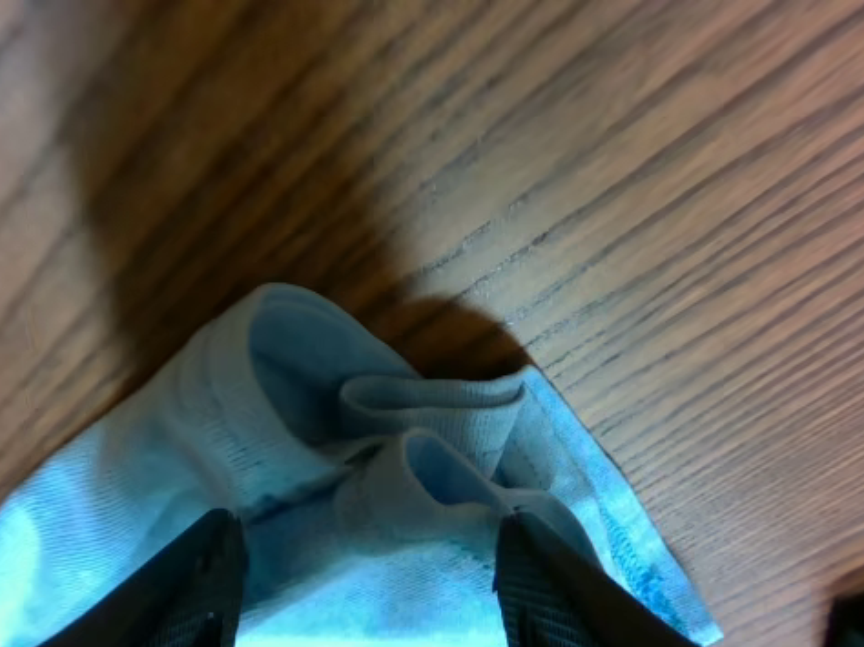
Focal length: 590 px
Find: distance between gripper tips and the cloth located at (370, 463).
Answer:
Looks like 14 millimetres.
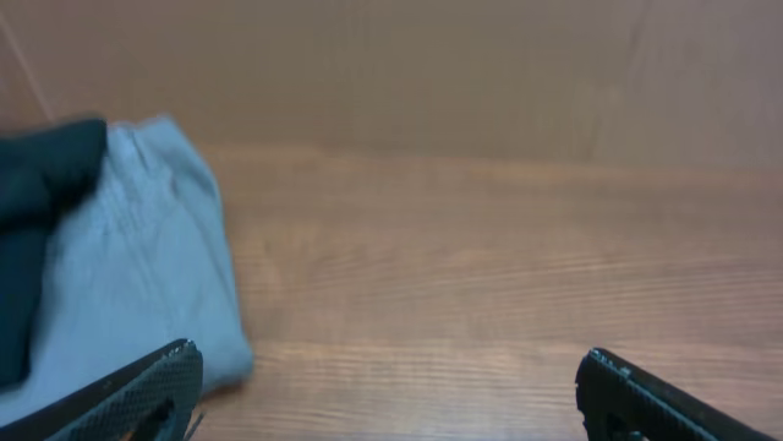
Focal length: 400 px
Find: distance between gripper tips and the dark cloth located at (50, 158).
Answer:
Looks like 298 millimetres.
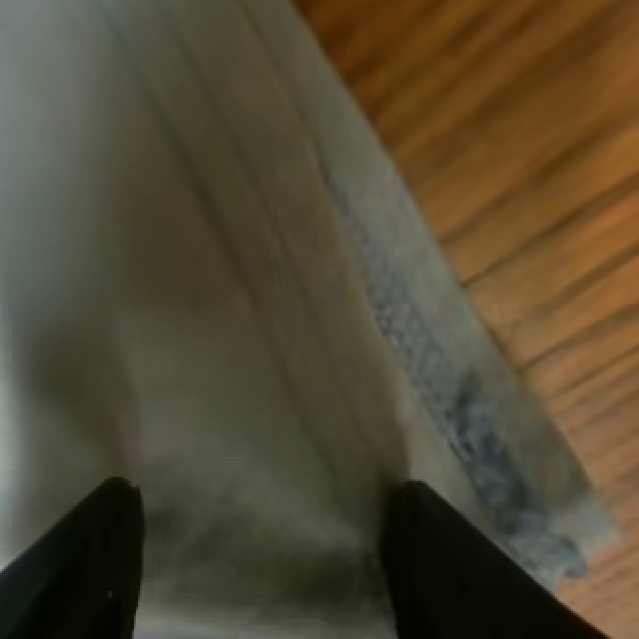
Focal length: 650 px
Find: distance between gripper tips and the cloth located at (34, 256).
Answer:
Looks like 51 millimetres.
